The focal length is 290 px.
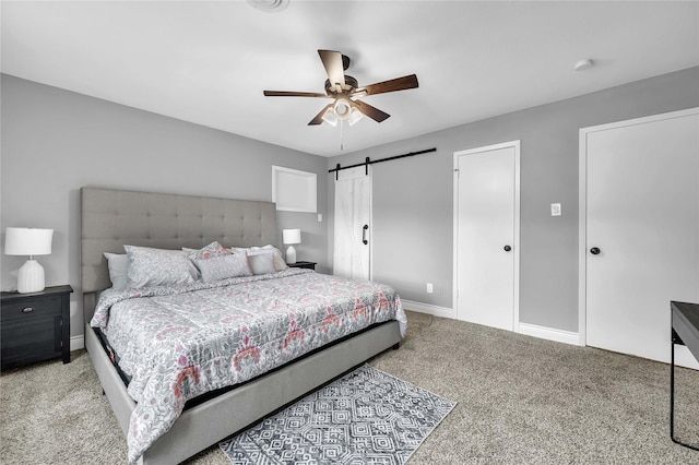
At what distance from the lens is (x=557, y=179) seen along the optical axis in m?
3.03

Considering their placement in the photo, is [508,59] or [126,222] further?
[126,222]

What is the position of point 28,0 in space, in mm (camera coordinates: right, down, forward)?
(-1884, -1364, 1700)

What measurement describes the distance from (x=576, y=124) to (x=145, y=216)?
15.0ft

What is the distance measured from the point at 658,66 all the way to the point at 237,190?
14.7ft

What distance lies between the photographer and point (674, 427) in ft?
5.70

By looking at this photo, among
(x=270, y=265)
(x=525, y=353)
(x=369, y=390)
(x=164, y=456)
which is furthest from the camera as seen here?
(x=270, y=265)

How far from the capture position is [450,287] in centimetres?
383

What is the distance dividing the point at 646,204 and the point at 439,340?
7.36ft

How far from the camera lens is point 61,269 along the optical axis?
2.72 m

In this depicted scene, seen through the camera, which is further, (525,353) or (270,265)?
(270,265)

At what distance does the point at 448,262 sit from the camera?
152 inches

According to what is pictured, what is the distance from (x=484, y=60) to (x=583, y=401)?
2.61 meters

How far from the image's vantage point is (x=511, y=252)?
332 centimetres

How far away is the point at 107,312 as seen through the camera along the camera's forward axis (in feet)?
7.12

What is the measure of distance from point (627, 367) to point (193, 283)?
3.90 m

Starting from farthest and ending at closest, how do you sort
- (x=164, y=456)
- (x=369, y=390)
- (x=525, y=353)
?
1. (x=525, y=353)
2. (x=369, y=390)
3. (x=164, y=456)

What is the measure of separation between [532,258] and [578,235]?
0.47m

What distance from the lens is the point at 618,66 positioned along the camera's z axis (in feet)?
7.79

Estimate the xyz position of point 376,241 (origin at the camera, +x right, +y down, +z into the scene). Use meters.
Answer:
(0.43, 0.15, 4.64)

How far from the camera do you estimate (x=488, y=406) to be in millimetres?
1927

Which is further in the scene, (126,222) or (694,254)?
(126,222)

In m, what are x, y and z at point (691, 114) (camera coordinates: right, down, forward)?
(2.85, -0.99, 2.41)
